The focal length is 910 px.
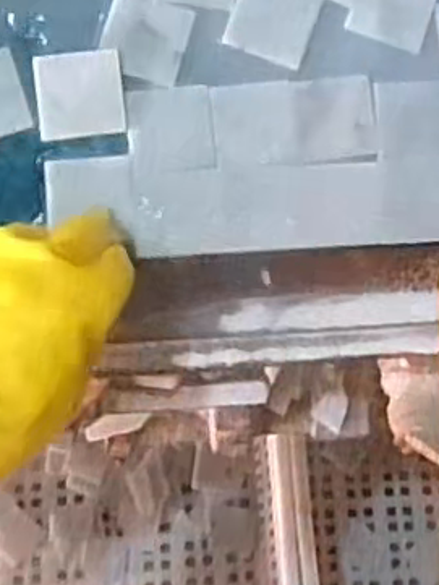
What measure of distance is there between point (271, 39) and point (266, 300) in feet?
0.513

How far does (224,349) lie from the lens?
554mm

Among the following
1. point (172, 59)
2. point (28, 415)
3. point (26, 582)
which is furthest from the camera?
point (26, 582)

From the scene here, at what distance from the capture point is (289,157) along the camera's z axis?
540 millimetres

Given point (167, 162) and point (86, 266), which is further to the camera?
point (167, 162)

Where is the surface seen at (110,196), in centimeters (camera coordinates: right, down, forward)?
(-6.3, -5.7, 53.9)

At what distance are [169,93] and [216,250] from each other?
9.7 cm

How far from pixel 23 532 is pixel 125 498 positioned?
0.393ft

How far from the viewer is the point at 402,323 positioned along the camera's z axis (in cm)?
54.8

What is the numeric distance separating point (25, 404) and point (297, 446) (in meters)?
0.619

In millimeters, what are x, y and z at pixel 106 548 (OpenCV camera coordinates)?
(-129, 292, 1128)

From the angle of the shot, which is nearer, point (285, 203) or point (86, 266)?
point (86, 266)

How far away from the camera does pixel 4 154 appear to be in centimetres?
53.7

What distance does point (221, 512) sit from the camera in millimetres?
1143

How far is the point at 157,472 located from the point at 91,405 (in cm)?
58.7

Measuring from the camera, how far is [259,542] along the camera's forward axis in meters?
1.134

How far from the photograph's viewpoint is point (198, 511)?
1.143 m

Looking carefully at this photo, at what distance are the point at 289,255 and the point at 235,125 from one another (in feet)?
0.275

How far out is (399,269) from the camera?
0.548m

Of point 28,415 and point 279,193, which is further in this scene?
point 279,193

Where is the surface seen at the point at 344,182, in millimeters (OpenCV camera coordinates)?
(75, -66, 545)

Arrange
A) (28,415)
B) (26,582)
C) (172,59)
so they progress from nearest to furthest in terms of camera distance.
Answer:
(28,415) → (172,59) → (26,582)

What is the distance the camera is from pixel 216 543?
113.5 cm
